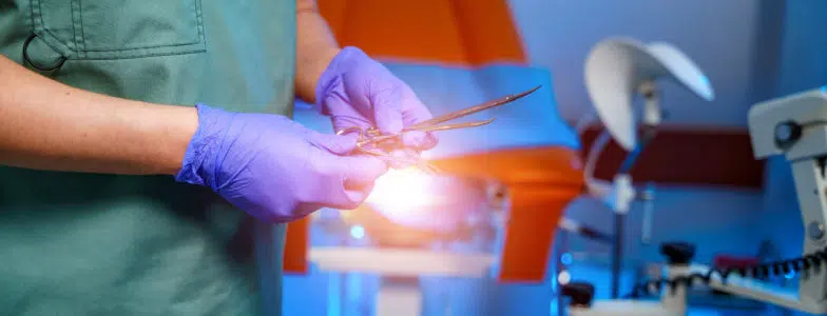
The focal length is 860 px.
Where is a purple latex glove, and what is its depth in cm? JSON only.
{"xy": [276, 165], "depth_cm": 81.2}
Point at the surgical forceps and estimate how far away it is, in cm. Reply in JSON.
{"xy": [427, 125], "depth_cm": 80.4}
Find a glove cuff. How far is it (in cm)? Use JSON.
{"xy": [203, 147], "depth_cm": 79.2}
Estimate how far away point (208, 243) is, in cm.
91.5
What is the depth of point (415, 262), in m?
1.18
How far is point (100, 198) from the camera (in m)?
0.86
